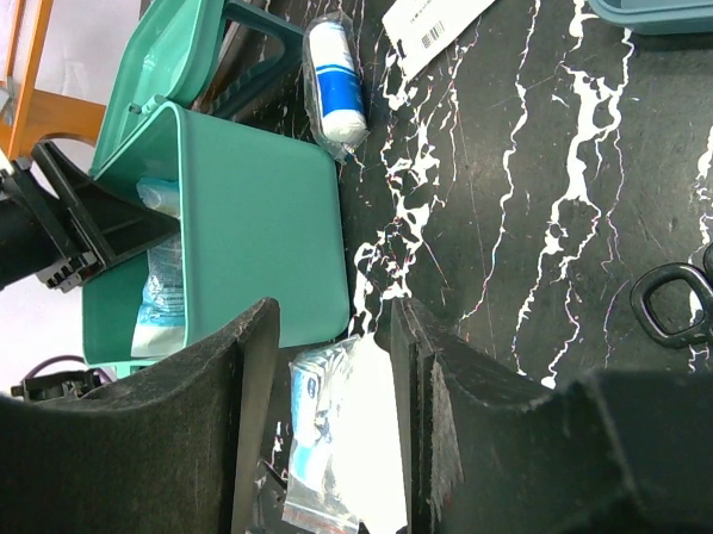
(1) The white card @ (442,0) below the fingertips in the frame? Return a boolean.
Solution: false
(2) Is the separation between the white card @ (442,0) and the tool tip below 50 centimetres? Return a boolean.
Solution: true
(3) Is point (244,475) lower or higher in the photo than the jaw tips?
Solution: lower
